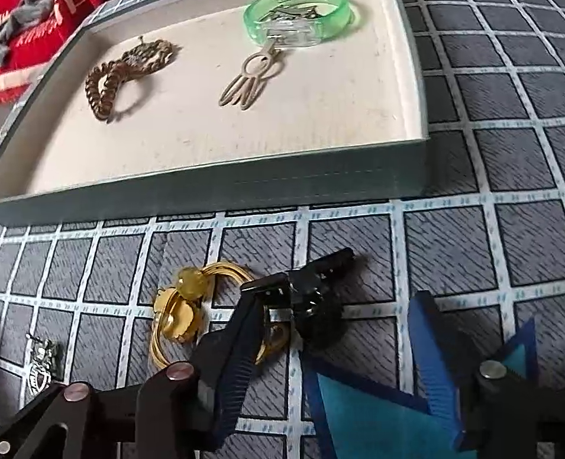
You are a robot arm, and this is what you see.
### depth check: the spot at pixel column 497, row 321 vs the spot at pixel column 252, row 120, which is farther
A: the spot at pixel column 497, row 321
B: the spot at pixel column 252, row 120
B

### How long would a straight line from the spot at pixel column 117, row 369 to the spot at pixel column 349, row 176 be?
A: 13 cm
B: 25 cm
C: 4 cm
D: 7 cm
A

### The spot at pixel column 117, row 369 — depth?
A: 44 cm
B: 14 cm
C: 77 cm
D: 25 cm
B

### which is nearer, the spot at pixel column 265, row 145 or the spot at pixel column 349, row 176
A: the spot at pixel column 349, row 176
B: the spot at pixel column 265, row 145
A

